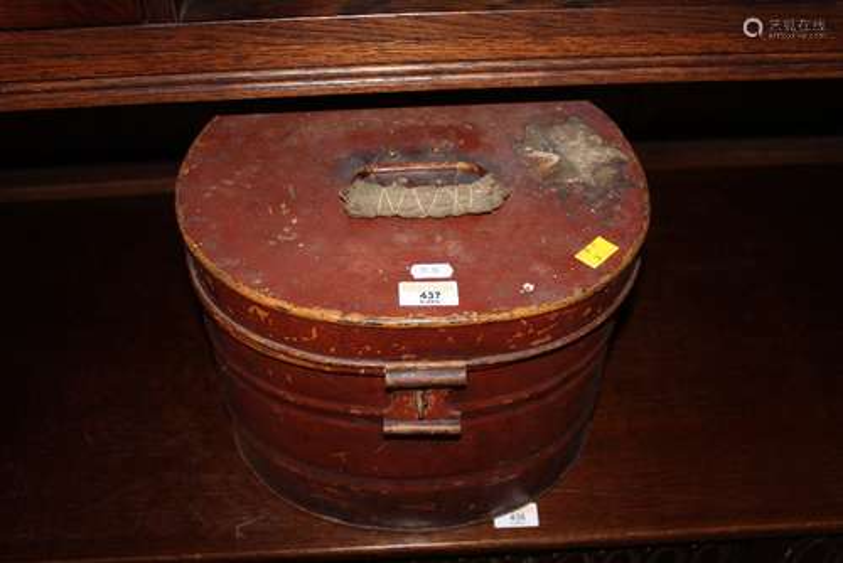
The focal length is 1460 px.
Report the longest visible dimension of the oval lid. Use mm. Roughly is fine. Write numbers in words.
three hundred fifty-five millimetres
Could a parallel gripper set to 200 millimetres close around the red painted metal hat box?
nope
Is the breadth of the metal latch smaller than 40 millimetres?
nope
